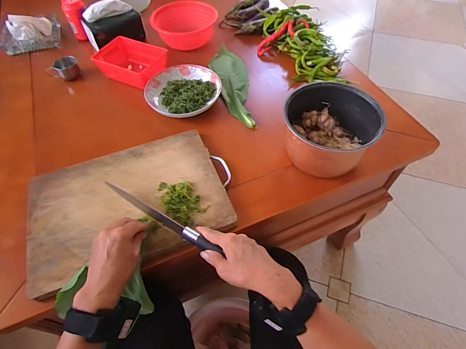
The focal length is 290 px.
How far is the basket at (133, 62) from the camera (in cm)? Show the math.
Endpoints: (96, 53), (162, 71)
True span ≈ 17.2 cm
Span in the image = √((162 - 96)² + (71 - 53)²) = 68 px
Depth = focal length · true span / span in the image = 290 · 17.2 / 68 = 73.4 cm
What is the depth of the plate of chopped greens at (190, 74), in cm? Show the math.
Endpoints: (143, 90), (221, 90)
True span ≈ 17.9 cm
Span in the image = 221 - 143 = 78 px
Depth = focal length · true span / span in the image = 290 · 17.9 / 78 = 66.6 cm
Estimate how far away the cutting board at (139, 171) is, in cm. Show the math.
Endpoints: (25, 288), (235, 212)
True span ≈ 38.8 cm
Span in the image = √((235 - 25)² + (288 - 212)²) = 223 px
Depth = focal length · true span / span in the image = 290 · 38.8 / 223 = 50.5 cm
